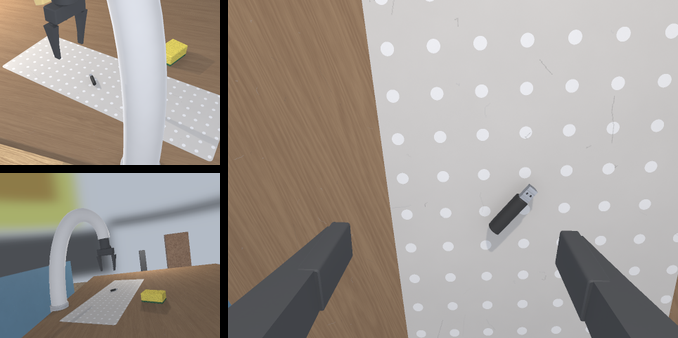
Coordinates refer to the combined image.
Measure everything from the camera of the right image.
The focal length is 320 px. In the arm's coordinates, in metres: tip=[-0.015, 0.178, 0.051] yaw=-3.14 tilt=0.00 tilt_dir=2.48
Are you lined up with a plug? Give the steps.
Plug: at (512, 209)
Spot straight below the gripper: (456, 154)
Gap right in the image ≈ 0.044 m
Gap up in the image ≈ -0.038 m
Image right, in the arm's axes = (cos(yaw), sin(yaw)) = (cos(-3.14), sin(-3.14)) = (-1.000, -0.002)
Image up, in the arm's axes = (-sin(yaw), cos(yaw)) = (0.002, -1.000)
Move = gap right × image right + gap up × image up = 0.044 × (-1.000, -0.002) + (-0.038) × (0.002, -1.000) = (-0.044, 0.038) m
Goal = tip + move = (-0.015, 0.178) + (-0.044, 0.038) = (-0.059, 0.216) m
Length of the move = √((-0.044)² + 0.038²) = 0.058 m
Lined up (within 0.02 m)? 0.058 ≥ 0.02, so no
